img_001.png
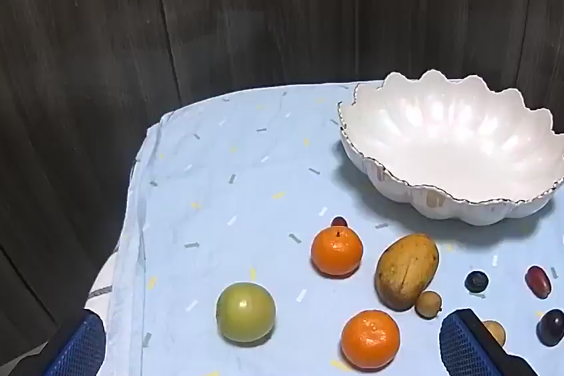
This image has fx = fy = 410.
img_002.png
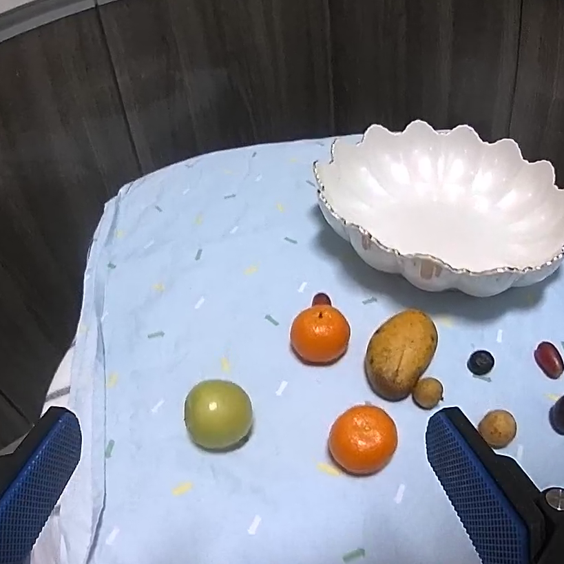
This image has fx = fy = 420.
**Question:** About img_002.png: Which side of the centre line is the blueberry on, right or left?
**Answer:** right

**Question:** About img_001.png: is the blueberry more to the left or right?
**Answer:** right

